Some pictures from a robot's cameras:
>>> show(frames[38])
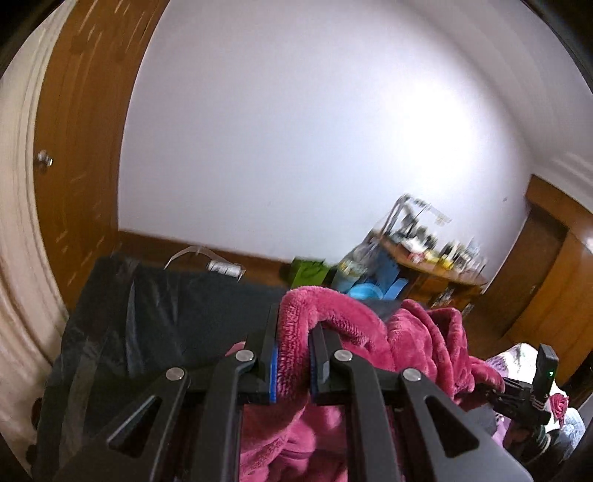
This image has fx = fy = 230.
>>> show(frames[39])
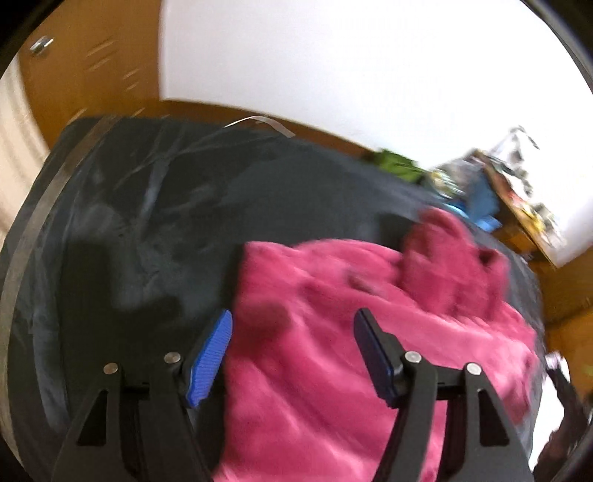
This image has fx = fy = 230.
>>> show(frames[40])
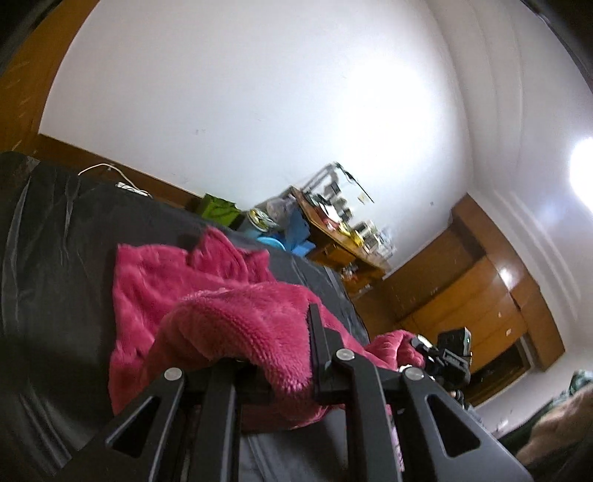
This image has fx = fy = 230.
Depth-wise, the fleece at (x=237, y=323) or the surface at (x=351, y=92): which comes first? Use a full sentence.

Of the fleece at (x=237, y=323) and the surface at (x=351, y=92), the lower depth value goes to the fleece at (x=237, y=323).

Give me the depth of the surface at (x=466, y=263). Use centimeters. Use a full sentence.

From where the picture was taken, the surface at (x=466, y=263) is about 318 cm away.

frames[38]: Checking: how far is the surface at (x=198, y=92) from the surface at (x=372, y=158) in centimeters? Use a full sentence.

The vector from the surface at (x=198, y=92) to the surface at (x=372, y=158) has a length of 133 cm.

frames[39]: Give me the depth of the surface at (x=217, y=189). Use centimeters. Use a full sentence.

Seen from the camera, the surface at (x=217, y=189) lies at a depth of 22 cm.

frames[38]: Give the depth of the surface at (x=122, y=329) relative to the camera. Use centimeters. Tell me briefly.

The surface at (x=122, y=329) sits 33 cm from the camera.

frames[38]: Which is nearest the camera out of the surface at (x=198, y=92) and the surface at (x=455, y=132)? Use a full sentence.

Checking the surface at (x=198, y=92) against the surface at (x=455, y=132), the one with less depth is the surface at (x=198, y=92).

